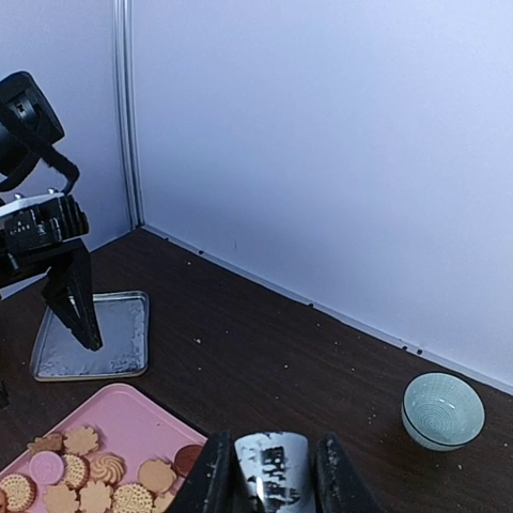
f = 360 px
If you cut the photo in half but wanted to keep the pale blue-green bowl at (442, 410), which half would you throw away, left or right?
left
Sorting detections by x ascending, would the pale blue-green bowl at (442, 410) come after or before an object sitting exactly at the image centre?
after
